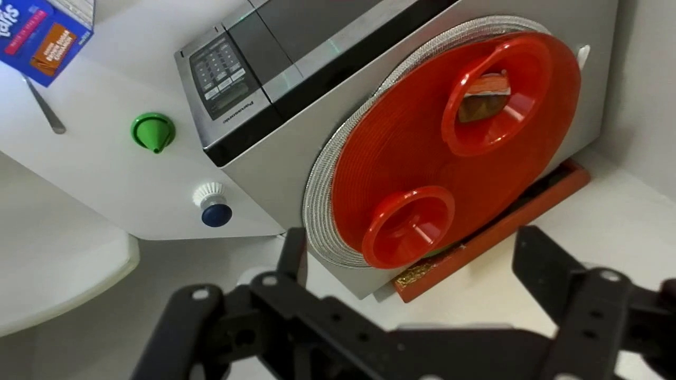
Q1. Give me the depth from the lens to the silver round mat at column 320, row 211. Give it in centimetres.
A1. 52.8 centimetres

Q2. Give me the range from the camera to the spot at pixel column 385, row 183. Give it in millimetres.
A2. 535 millimetres

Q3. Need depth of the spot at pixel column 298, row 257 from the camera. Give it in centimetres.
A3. 13.2 centimetres

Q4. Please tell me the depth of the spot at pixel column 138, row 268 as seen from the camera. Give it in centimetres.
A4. 104.5 centimetres

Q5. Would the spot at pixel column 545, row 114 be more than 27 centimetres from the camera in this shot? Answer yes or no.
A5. yes

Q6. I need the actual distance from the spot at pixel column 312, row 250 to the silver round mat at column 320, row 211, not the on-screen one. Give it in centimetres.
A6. 8.7 centimetres

